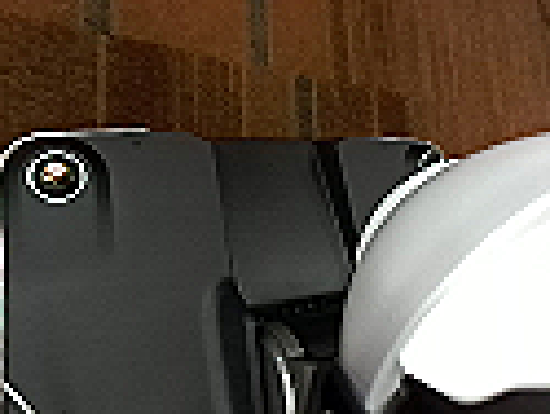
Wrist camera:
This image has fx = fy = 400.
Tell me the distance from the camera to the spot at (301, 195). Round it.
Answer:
From where the picture was taken, the spot at (301, 195) is about 0.62 m away.
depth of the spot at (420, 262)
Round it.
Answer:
The distance between the lens and the spot at (420, 262) is 0.17 m.
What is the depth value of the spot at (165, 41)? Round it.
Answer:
The z-distance from the camera to the spot at (165, 41) is 0.78 m.
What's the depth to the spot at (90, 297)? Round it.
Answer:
Seen from the camera, the spot at (90, 297) lies at a depth of 0.43 m.
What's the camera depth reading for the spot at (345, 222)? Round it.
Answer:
The estimated depth of the spot at (345, 222) from the camera is 0.61 m.
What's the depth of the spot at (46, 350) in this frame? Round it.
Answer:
The camera depth at the spot at (46, 350) is 0.41 m.
